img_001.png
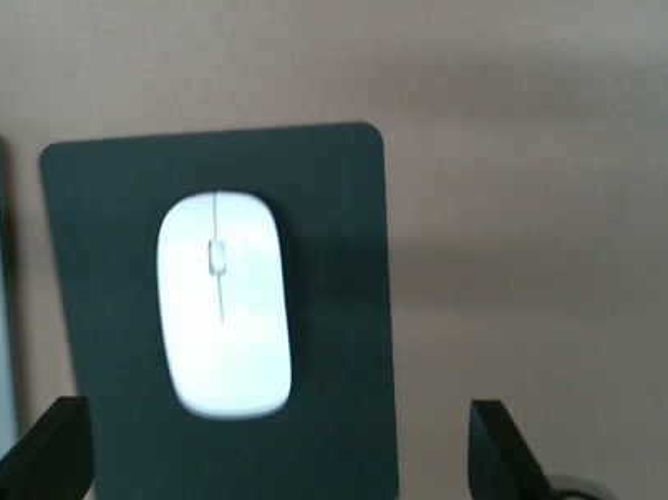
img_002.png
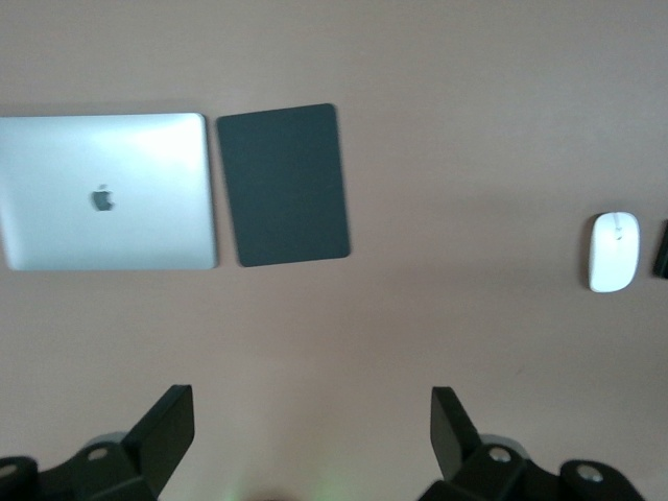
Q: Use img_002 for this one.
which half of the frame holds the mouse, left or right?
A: right
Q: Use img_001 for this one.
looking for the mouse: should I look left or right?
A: left
